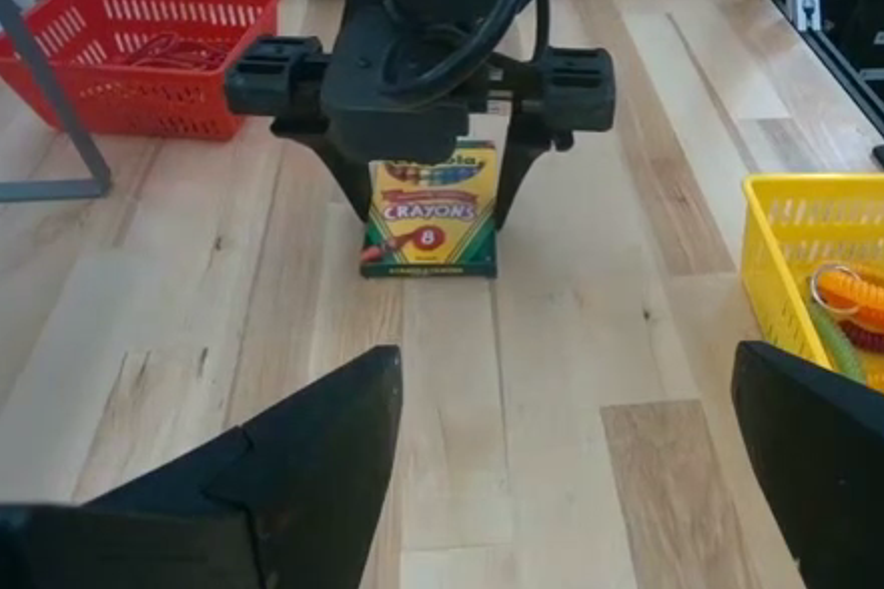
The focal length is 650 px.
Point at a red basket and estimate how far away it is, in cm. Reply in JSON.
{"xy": [97, 21], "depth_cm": 46.0}
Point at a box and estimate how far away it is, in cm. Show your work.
Position in the image: (429, 225)
Edge pixels: (371, 209), (492, 209)
Size in the image = 492 − 371 = 121 px
True size ≈ 6.7 cm
Distance from the camera = focal length × true size ÷ size in the image = 650 × 6.7 ÷ 121 = 36.0 cm
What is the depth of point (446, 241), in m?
0.347
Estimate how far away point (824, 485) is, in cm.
8.1
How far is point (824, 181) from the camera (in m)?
0.313
